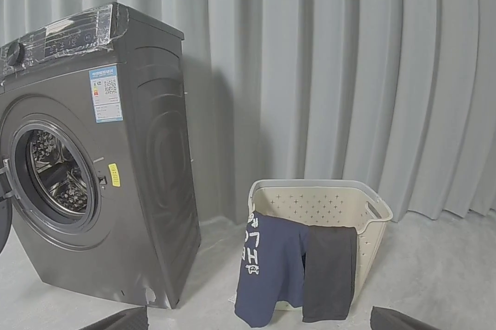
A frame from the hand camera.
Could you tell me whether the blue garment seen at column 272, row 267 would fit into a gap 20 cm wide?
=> Yes
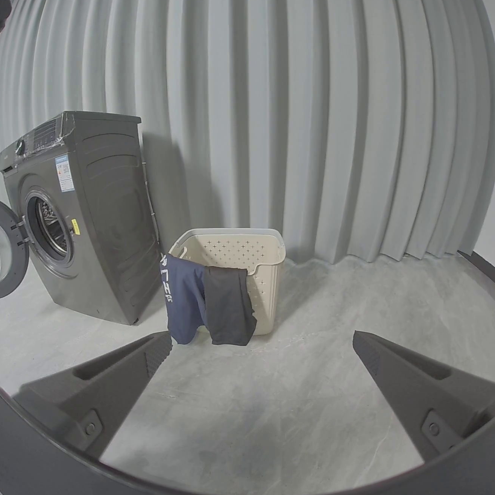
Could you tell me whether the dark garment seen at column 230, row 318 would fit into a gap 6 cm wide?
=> No
